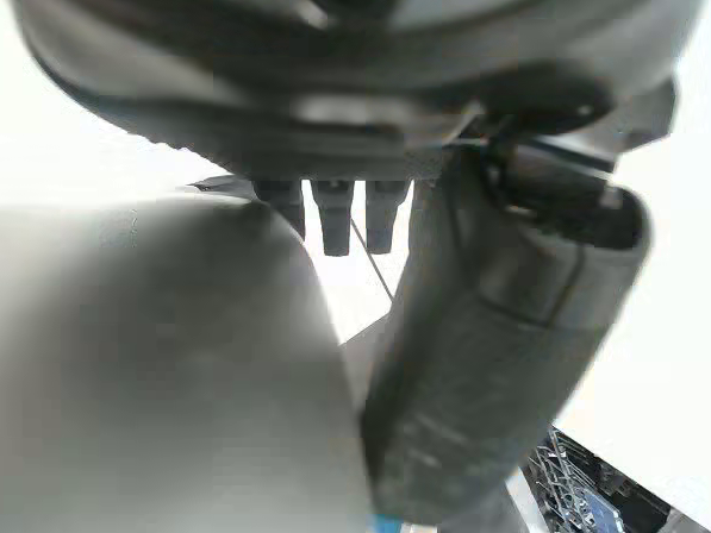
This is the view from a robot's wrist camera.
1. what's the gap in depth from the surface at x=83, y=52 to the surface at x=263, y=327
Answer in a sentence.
Measured from the camera, the surface at x=263, y=327 sits behind the surface at x=83, y=52 by 1.0 in.
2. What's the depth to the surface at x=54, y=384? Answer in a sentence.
The distance from the camera to the surface at x=54, y=384 is 2.6 in.
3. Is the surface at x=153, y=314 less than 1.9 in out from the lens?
No
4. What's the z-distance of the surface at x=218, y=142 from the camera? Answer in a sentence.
The distance from the camera to the surface at x=218, y=142 is 2.6 in.
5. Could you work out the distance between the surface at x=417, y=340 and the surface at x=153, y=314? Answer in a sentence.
The vector from the surface at x=417, y=340 to the surface at x=153, y=314 has a length of 2.1 in.
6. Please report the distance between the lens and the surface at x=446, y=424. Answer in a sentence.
In this image, the depth of the surface at x=446, y=424 is roughly 2.5 in.
